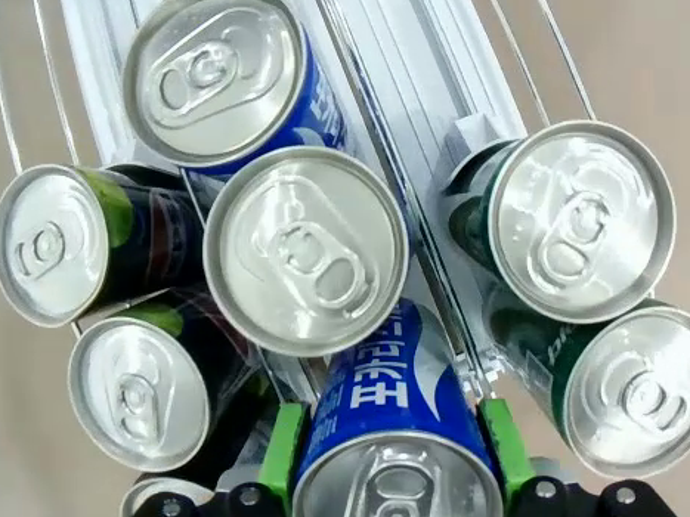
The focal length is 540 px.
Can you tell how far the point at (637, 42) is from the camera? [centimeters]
Estimated at 24.7 cm.
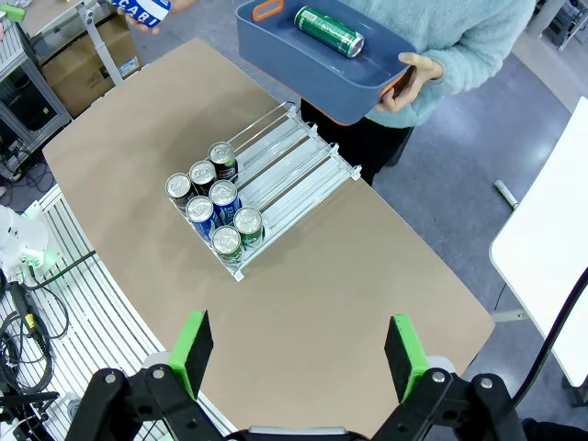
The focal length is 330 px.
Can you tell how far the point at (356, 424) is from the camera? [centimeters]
Estimated at 61.8 cm.
